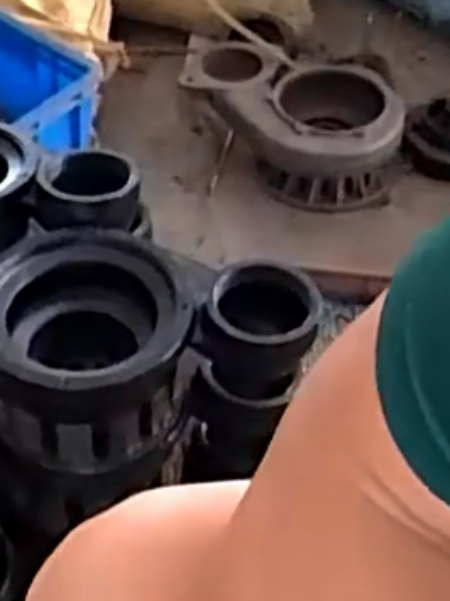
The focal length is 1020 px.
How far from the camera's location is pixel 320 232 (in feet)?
4.061

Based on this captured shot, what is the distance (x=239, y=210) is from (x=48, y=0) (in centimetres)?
38.2

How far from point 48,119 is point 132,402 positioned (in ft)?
1.748

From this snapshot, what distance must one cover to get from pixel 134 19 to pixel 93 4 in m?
0.164

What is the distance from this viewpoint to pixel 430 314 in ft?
1.070

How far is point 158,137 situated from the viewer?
1345 millimetres

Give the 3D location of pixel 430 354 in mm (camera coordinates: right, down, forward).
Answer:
(64, 17, 326)

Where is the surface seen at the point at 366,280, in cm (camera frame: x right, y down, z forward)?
(14.7, -2.2, 106.7)

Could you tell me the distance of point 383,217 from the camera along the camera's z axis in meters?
1.244

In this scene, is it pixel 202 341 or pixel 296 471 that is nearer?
pixel 296 471

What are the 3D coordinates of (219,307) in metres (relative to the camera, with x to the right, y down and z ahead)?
(-0.004, 0.004, 0.678)

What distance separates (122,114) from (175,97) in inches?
3.07

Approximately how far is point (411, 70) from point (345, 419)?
116.9cm

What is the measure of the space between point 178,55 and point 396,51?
0.323 meters

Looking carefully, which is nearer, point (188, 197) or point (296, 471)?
point (296, 471)

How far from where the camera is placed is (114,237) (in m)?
0.715

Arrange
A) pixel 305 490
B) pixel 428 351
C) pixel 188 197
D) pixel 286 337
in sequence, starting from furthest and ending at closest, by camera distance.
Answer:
pixel 188 197 → pixel 286 337 → pixel 305 490 → pixel 428 351

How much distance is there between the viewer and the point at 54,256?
0.702 meters

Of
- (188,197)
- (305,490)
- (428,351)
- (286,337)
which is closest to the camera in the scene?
(428,351)

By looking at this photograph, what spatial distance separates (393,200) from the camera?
125.2 cm

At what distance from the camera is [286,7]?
1437 mm

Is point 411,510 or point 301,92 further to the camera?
point 301,92

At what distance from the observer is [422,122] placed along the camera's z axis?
1.275 meters
